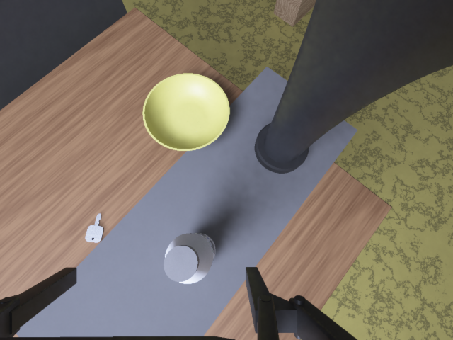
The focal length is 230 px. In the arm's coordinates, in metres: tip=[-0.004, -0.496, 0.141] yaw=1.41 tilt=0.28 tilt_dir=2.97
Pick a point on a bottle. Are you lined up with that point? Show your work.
Bottle: at (188, 258)
Spot straight below the gripper: (180, 262)
Error right in the image ≈ 0.007 m
Error up in the image ≈ 0.002 m
Image right, in the arm's axes = (cos(yaw), sin(yaw)) = (cos(1.41), sin(1.41)) = (0.160, 0.987)
Image up, in the arm's axes = (-sin(yaw), cos(yaw)) = (-0.987, 0.160)
Move = error right * image right + error up * image up = 0.007 * (0.160, 0.987) + 0.002 * (-0.987, 0.160) = (-0.001, 0.007) m
New position = tip + move = (-0.004, -0.496) + (-0.001, 0.007) = (-0.005, -0.489) m
Distance to move = sqrt((-0.001)^2 + 0.007^2) = 0.007 m
Lined up (within 0.02 m)? 0.007 < 0.02, so yes
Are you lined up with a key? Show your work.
Key: at (95, 231)
Spot straight below the gripper: (180, 262)
Error right in the image ≈ -0.164 m
Error up in the image ≈ 0.028 m
Image right, in the arm's axes = (cos(yaw), sin(yaw)) = (cos(1.41), sin(1.41)) = (0.160, 0.987)
Image up, in the arm's axes = (-sin(yaw), cos(yaw)) = (-0.987, 0.160)
Move = error right * image right + error up * image up = -0.164 * (0.160, 0.987) + 0.028 * (-0.987, 0.160) = (-0.054, -0.157) m
New position = tip + move = (-0.004, -0.496) + (-0.054, -0.157) = (-0.058, -0.653) m
Distance to move = sqrt((-0.054)^2 + (-0.157)^2) = 0.166 m
Lined up (within 0.02 m)? 0.166 >= 0.02, so no
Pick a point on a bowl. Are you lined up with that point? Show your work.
Bowl: at (186, 112)
Spot straight below the gripper: (180, 262)
Error right in the image ≈ -0.029 m (measured parallel to the ground, though from here the point appears right of the landing spot)
Error up in the image ≈ 0.236 m
Image right, in the arm's axes = (cos(yaw), sin(yaw)) = (cos(1.41), sin(1.41)) = (0.160, 0.987)
Image up, in the arm's axes = (-sin(yaw), cos(yaw)) = (-0.987, 0.160)
Move = error right * image right + error up * image up = -0.029 * (0.160, 0.987) + 0.236 * (-0.987, 0.160) = (-0.238, 0.009) m
New position = tip + move = (-0.004, -0.496) + (-0.238, 0.009) = (-0.242, -0.487) m
Distance to move = sqrt((-0.238)^2 + 0.009^2) = 0.238 m
Lined up (within 0.02 m)? 0.238 >= 0.02, so no
